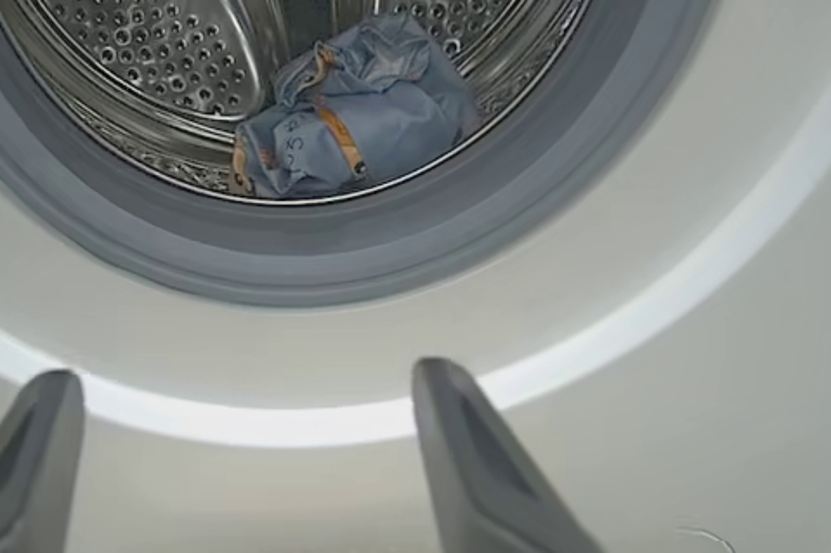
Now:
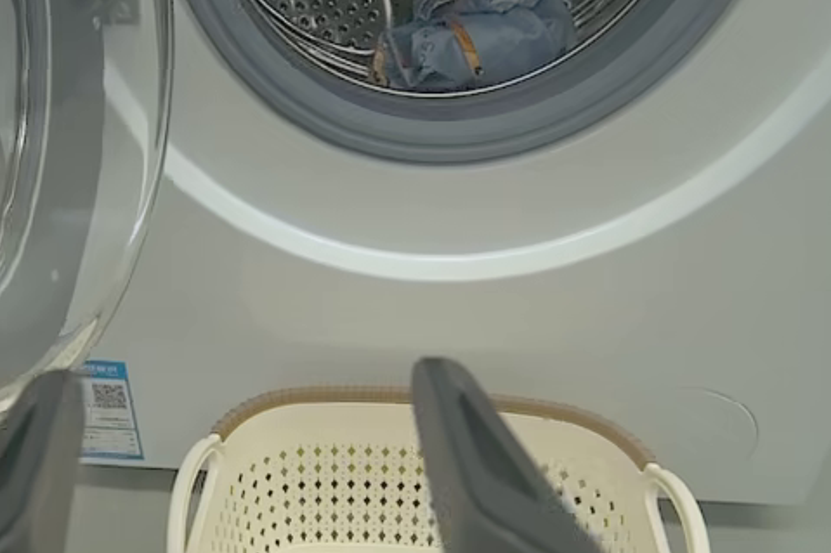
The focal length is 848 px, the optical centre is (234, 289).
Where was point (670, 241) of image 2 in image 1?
[621, 374]
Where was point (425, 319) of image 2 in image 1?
[328, 490]
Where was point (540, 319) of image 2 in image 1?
hidden
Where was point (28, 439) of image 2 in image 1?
on the gripper
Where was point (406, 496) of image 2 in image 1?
out of view
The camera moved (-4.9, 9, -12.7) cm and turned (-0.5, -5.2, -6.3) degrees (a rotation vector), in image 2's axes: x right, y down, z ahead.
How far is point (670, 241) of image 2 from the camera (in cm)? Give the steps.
In image 1: (621, 374)
Lens distortion: small
Without the rotation = (621, 374) rotated by (0.5, 5.2, 6.3) degrees = (706, 419)
Disparity in y = 419 - 241 = 178 px
Pixels from centre = 419 - 289 = 130 px
Depth = (focal length × move down - pixels from centre × move ahead) / disparity = (848 × 9 - 130 × (-12.7)) / 178 = (7632 - (-1651)) / 178 = 9283 / 178 = 52.2 cm
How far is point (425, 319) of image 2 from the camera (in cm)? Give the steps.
In image 1: (328, 490)
Lens distortion: small
Without the rotation = (328, 490) rotated by (0.5, 5.2, 6.3) degrees = (384, 498)
Disparity in y = 498 - 319 = 179 px
Pixels from centre = 498 - 289 = 209 px
Depth = (focal length × move down - pixels from centre × move ahead) / disparity = (848 × 9 - 209 × (-12.7)) / 179 = (7632 - (-2654.3)) / 179 = 10286.3 / 179 = 57.5 cm
